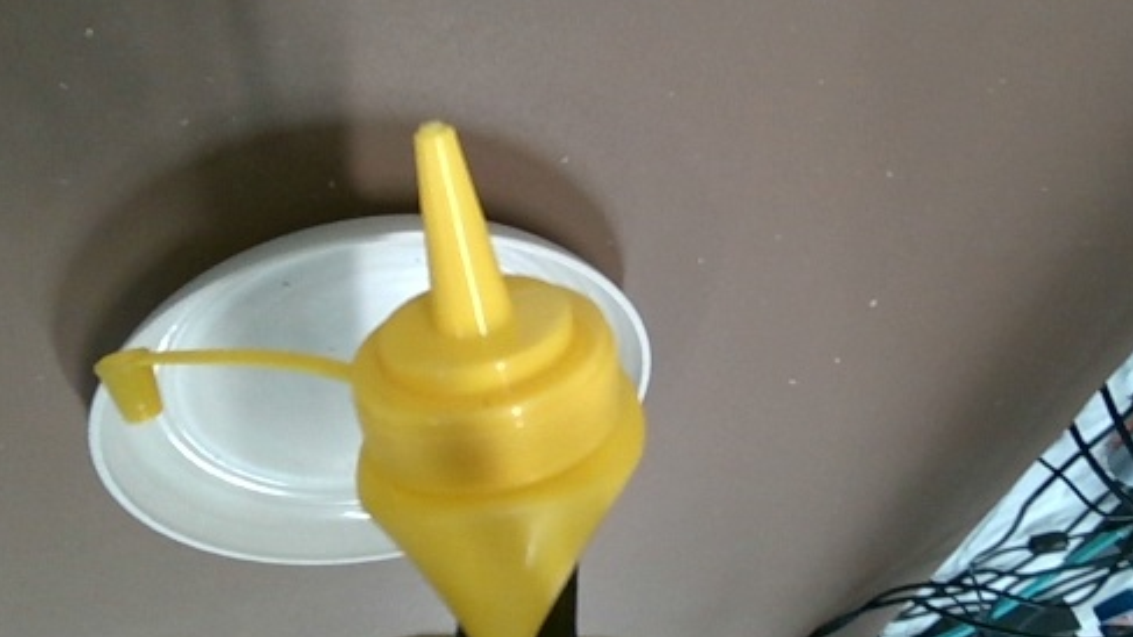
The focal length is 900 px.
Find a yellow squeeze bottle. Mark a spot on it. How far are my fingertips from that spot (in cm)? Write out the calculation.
Where the fingertips would meet: pixel (532, 603), depth ≈ 16.4 cm
Yellow squeeze bottle: pixel (496, 401), depth ≈ 12.5 cm
Forward = object depth - fingertip depth = 12.5 - 16.4 = -3.9 cm
Right of the fingertips ≈ -0.2 cm
Down from the fingertips ≈ -4.2 cm
Total distance = √(forward² + right² + down²) = √((-3.9)² + (-0.2)² + (-4.2)²) = 5.7 cm
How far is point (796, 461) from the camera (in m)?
0.51
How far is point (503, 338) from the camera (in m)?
0.13
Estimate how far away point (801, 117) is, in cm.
31.8
